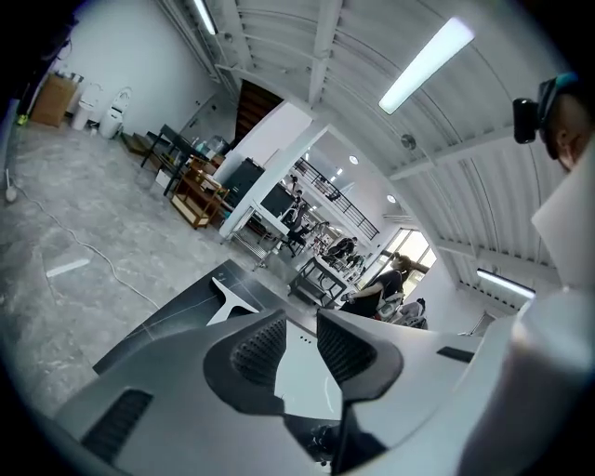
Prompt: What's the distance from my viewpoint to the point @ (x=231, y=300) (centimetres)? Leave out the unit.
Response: 31

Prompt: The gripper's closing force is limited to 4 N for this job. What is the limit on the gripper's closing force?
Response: 4 N

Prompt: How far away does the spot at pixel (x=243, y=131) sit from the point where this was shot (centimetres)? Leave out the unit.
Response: 326

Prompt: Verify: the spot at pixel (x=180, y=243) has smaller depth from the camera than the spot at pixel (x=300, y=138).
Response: yep

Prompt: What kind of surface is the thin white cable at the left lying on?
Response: A grey floor

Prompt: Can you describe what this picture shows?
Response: A tilted fisheye view past a gripper's dark ridged jaws shows a black table with a white object on it, in a large workshop-like room with a grey floor, people, desks and long ceiling lights.

